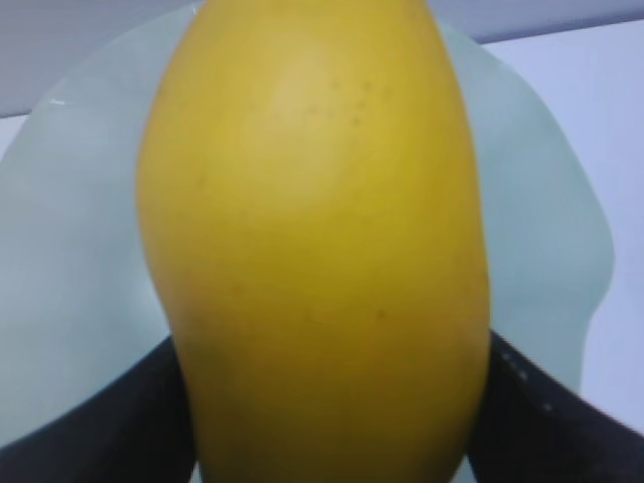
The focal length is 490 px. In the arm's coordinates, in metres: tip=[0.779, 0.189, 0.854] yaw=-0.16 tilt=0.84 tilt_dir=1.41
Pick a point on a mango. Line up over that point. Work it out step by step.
Mango: pixel (313, 243)
Where the gripper would land: (333, 369)
Offset right in the picture ~ -0.004 m
Offset up in the picture ~ 0.007 m
Picture right, in the arm's axes = (cos(yaw), sin(yaw)) = (cos(-0.16), sin(-0.16)) = (0.987, -0.159)
Picture up, in the arm's axes = (-sin(yaw), cos(yaw)) = (0.159, 0.987)
Move = offset right * picture right + offset up * picture up = -0.004 * (0.987, -0.159) + 0.007 * (0.159, 0.987) = (-0.003, 0.008) m
Goal = tip + move = (0.779, 0.189) + (-0.003, 0.008) = (0.776, 0.197) m
Length of the move = sqrt((-0.003)**2 + 0.008**2) = 0.009 m
Lined up already (within 0.02 m)? 0.009 < 0.02, so yes
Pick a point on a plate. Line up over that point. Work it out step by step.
Plate: pixel (60, 253)
Where the gripper would land: (333, 369)
Offset right in the picture ~ -0.098 m
Offset up in the picture ~ 0.049 m
Picture right, in the arm's axes = (cos(yaw), sin(yaw)) = (cos(-0.16), sin(-0.16)) = (0.987, -0.159)
Picture up, in the arm's axes = (-sin(yaw), cos(yaw)) = (0.159, 0.987)
Move = offset right * picture right + offset up * picture up = -0.098 * (0.987, -0.159) + 0.049 * (0.159, 0.987) = (-0.089, 0.064) m
Goal = tip + move = (0.779, 0.189) + (-0.089, 0.064) = (0.690, 0.253) m
Length of the move = sqrt((-0.089)**2 + 0.064**2) = 0.110 m
Lined up already (within 0.02 m)? 0.110 >= 0.02, so no
